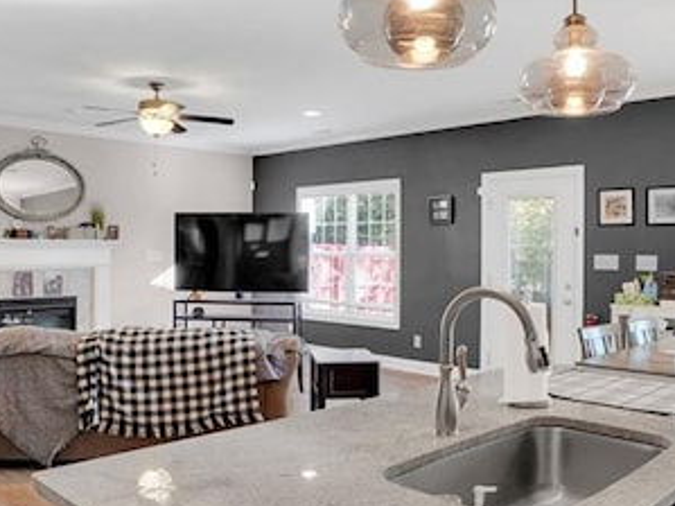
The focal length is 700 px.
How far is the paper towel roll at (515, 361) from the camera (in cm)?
195.3
